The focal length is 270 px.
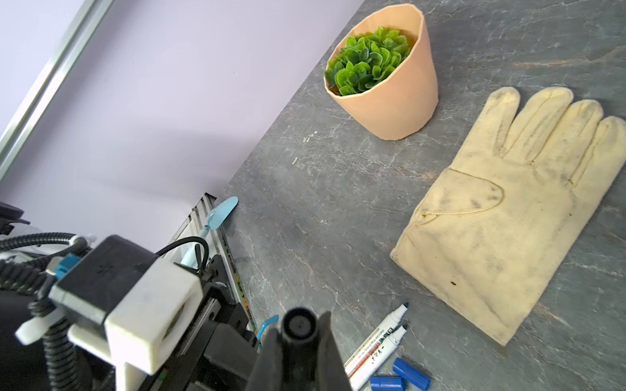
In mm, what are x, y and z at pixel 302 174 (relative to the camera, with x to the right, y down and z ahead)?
(-21, -38, 516)

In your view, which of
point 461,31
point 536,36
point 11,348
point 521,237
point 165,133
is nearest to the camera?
point 11,348

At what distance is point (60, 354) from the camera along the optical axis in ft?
0.378

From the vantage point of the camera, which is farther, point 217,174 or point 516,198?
point 217,174

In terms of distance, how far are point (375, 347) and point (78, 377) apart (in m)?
0.273

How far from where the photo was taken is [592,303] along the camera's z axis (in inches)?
9.29

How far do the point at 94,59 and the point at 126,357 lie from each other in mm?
595

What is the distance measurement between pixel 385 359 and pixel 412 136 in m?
0.278

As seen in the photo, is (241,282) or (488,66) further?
(241,282)

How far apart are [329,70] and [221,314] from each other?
327 millimetres

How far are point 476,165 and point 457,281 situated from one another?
129mm

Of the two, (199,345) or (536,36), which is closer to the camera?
(199,345)

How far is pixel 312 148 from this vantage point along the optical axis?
1.737 feet

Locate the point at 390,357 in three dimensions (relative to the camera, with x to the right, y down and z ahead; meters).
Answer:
(0.086, 0.170, 0.306)

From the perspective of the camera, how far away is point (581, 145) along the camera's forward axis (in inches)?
10.63

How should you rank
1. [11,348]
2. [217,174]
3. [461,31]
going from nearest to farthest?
[11,348], [461,31], [217,174]

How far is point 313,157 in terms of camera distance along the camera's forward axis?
51.9 centimetres

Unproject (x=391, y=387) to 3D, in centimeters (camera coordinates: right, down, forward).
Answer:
(8.0, 18.6, 28.4)

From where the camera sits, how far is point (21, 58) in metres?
0.425

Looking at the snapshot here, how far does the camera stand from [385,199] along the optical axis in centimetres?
38.8

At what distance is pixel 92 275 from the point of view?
0.329ft

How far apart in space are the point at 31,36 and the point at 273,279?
56.5 cm

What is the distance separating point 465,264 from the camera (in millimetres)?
295
